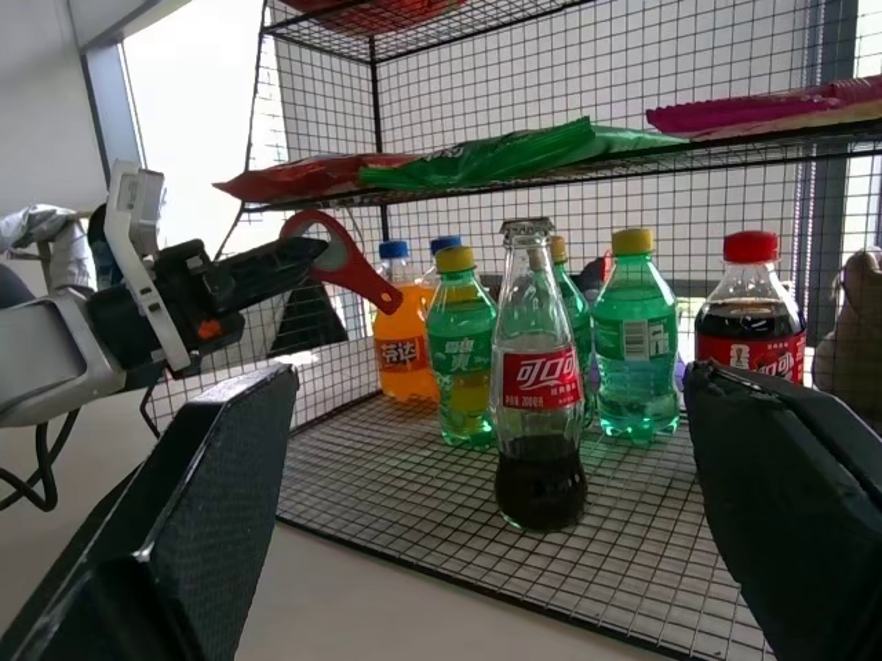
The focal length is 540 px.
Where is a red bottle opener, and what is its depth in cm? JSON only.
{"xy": [341, 265], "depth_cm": 43.6}
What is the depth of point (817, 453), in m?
0.07
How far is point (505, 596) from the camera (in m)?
0.26
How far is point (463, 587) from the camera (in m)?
0.28
